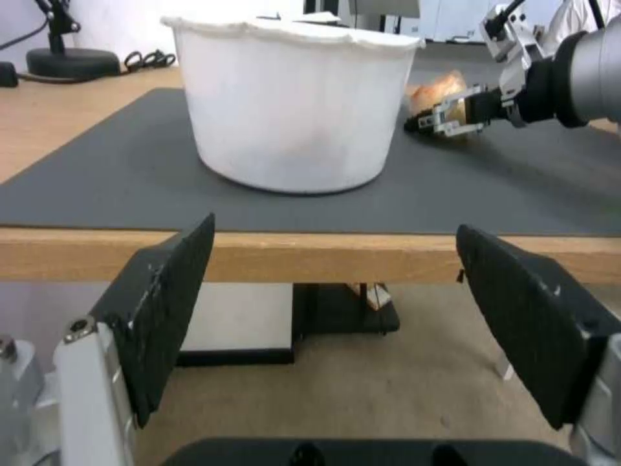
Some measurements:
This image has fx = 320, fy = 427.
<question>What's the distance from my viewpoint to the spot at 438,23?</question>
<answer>Approximately 2799 mm.</answer>
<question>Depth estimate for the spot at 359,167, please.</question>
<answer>Approximately 281 mm.</answer>
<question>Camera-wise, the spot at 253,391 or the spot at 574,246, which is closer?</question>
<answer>The spot at 574,246.</answer>
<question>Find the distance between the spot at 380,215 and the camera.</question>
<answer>Approximately 261 mm.</answer>
